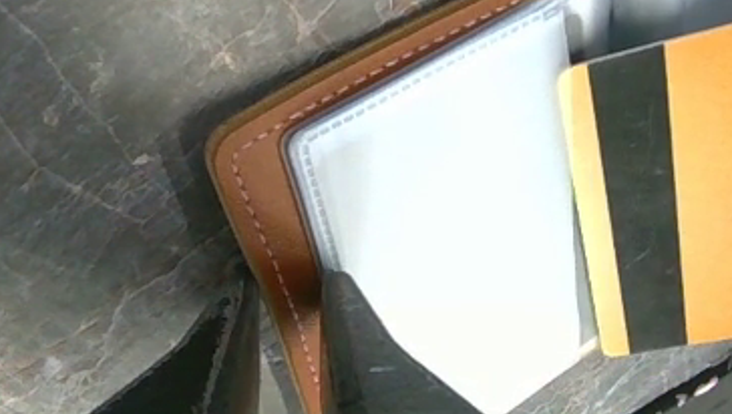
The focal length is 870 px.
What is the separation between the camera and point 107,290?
0.136 metres

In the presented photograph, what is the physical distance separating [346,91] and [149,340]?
0.176 feet

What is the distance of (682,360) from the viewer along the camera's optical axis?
0.809 ft

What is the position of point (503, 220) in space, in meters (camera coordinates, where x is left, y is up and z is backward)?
(-0.025, -0.002, -0.165)

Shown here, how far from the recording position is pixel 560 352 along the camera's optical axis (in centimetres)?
19.7

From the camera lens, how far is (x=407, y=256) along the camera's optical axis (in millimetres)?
156

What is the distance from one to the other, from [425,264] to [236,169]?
4.5 cm

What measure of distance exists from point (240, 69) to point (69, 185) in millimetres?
30

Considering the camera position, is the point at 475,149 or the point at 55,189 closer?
the point at 55,189

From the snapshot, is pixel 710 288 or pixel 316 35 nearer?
pixel 316 35

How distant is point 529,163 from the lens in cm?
16.1

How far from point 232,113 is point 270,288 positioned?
0.100ft

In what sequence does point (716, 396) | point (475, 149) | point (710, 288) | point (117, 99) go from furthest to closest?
point (716, 396), point (710, 288), point (475, 149), point (117, 99)

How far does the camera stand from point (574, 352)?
0.199 metres

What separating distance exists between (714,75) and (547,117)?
1.13 inches

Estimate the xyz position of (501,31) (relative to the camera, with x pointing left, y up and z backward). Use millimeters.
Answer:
(-22, 28, -141)

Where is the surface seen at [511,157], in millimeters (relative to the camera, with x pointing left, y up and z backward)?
(-26, 9, -157)

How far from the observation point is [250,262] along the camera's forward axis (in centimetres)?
13.9

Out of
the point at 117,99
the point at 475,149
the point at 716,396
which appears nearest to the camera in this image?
the point at 117,99

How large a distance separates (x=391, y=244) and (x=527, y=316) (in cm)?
4.6

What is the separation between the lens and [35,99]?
11.3 centimetres

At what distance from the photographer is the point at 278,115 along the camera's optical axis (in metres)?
0.130
